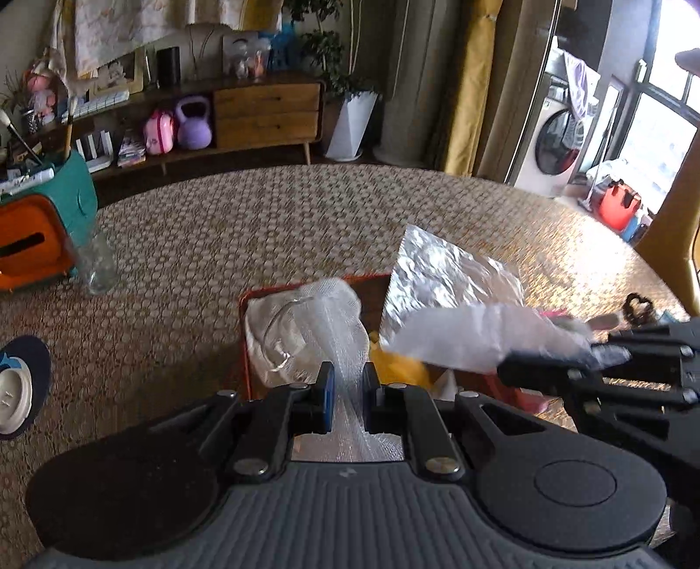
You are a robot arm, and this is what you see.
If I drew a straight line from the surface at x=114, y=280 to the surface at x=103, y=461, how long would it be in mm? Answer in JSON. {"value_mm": 374}
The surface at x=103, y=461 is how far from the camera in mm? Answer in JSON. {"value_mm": 49}
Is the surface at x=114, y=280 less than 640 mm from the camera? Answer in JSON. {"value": true}
